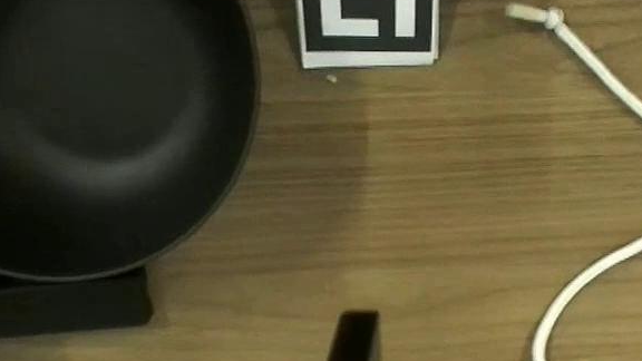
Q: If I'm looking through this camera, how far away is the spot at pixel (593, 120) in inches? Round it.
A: Close to 16 inches.
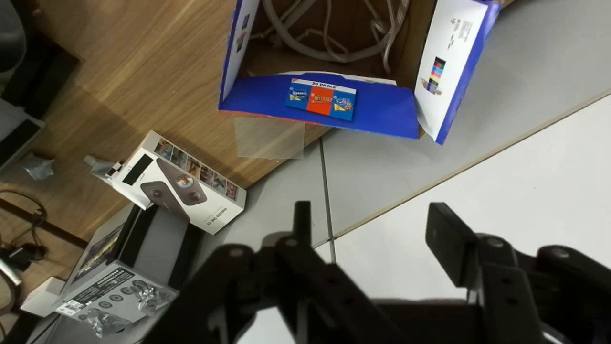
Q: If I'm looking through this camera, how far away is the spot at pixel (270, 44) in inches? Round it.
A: Close to 22 inches.
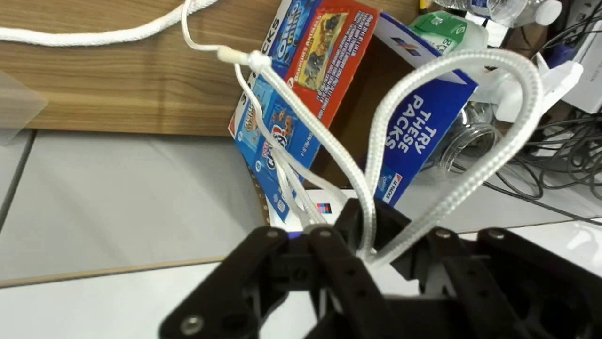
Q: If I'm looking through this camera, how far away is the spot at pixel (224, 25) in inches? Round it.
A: Close to 18 inches.
